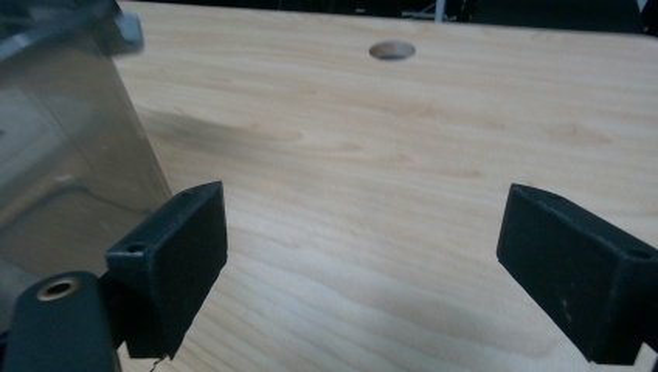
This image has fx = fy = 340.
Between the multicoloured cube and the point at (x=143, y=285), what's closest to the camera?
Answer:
multicoloured cube not visible
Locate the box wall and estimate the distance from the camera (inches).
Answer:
(x=70, y=148), 5.8 inches
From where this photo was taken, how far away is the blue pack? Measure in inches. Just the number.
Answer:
not in this picture
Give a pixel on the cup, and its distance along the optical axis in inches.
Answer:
not in view
